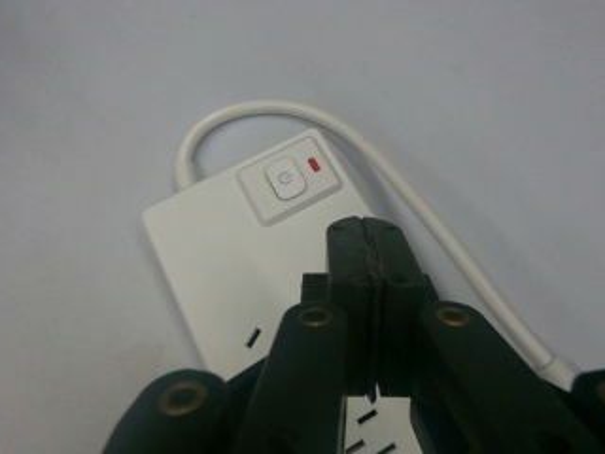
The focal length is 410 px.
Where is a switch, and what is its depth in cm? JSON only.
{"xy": [284, 174], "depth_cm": 17.2}
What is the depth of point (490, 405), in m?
0.053
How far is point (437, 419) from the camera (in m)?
0.067
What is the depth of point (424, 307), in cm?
7.5
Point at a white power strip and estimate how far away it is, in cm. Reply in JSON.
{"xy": [237, 229], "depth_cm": 16.6}
